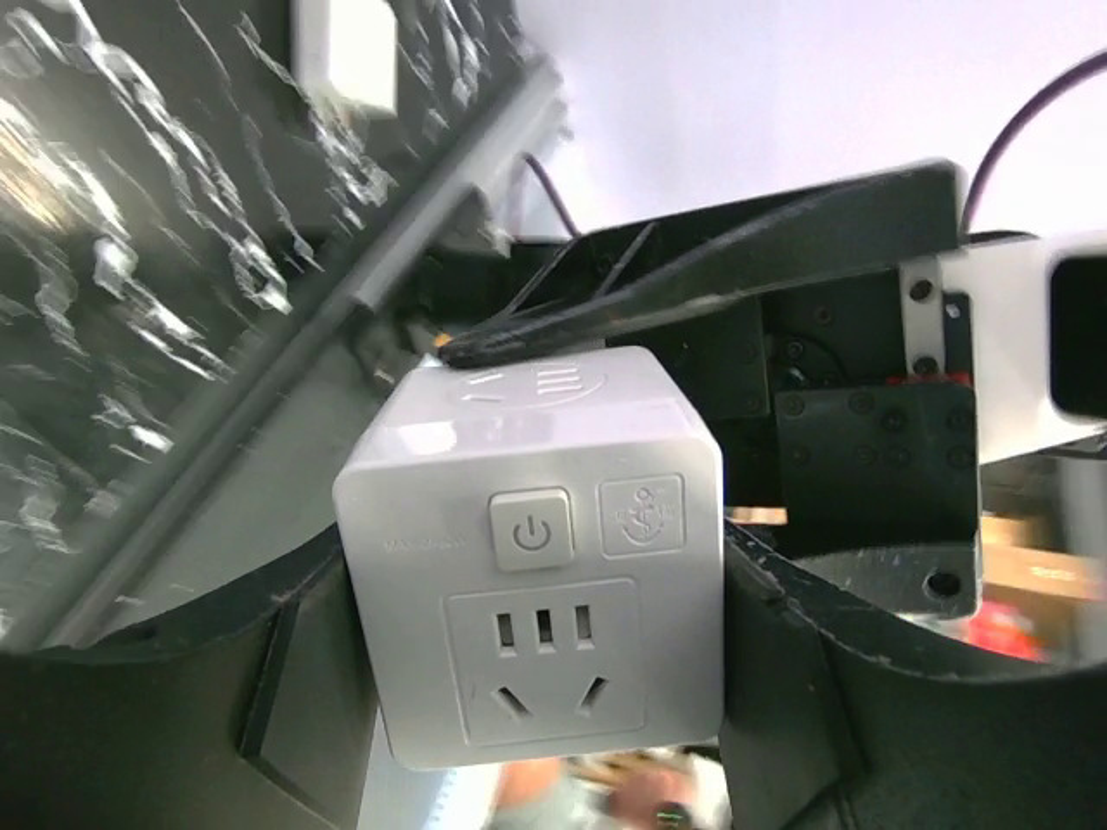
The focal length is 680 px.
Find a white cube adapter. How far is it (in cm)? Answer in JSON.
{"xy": [528, 509], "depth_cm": 9.9}
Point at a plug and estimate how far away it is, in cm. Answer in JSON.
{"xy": [343, 38], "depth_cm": 36.6}
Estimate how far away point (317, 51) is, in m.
0.362
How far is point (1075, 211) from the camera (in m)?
0.616
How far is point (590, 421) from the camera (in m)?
0.106
